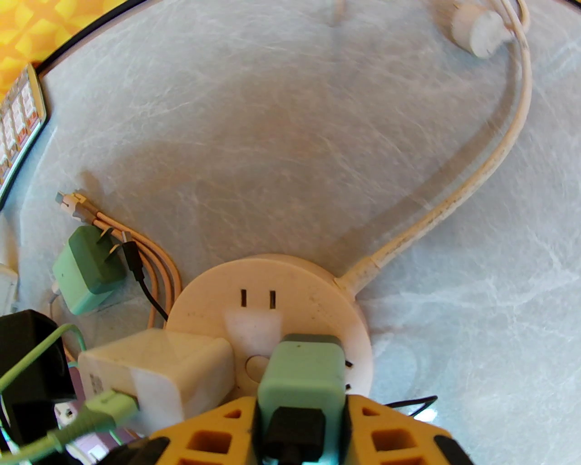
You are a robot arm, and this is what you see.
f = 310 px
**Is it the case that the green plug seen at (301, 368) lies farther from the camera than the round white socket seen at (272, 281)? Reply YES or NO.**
NO

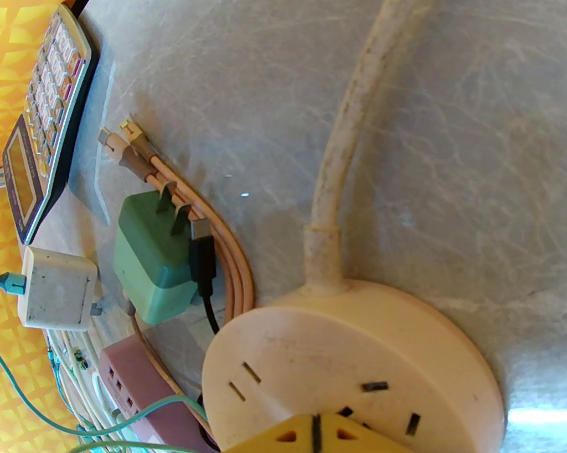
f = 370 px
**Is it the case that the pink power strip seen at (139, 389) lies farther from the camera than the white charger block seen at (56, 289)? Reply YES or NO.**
NO

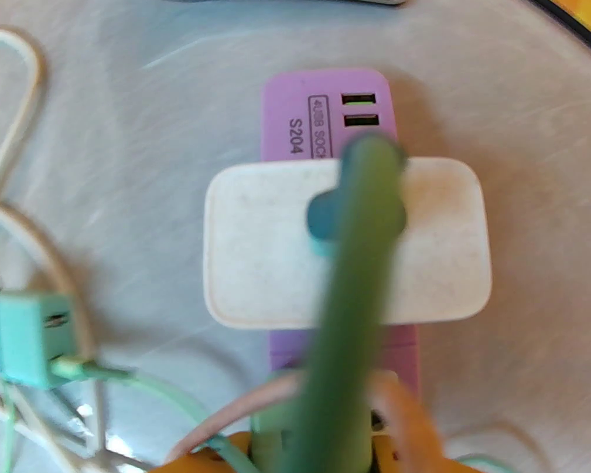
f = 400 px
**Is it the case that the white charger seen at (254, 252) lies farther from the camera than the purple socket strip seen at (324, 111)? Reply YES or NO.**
NO

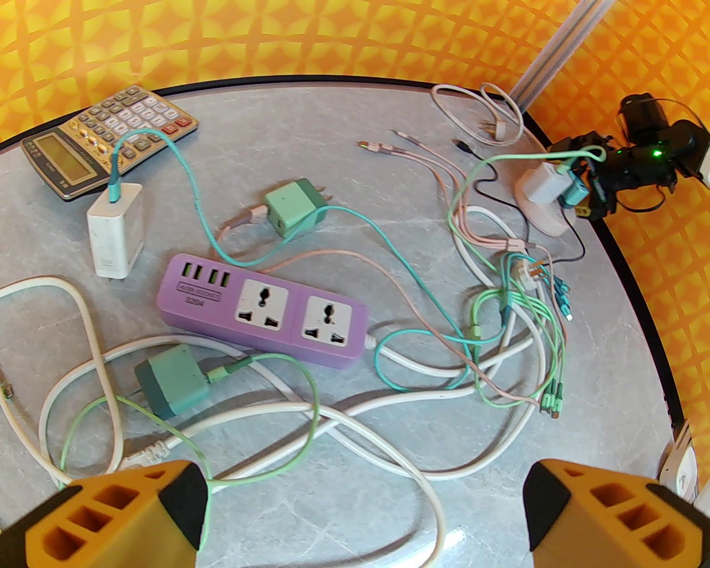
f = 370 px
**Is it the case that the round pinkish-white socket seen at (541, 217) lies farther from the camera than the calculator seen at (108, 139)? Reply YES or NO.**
YES

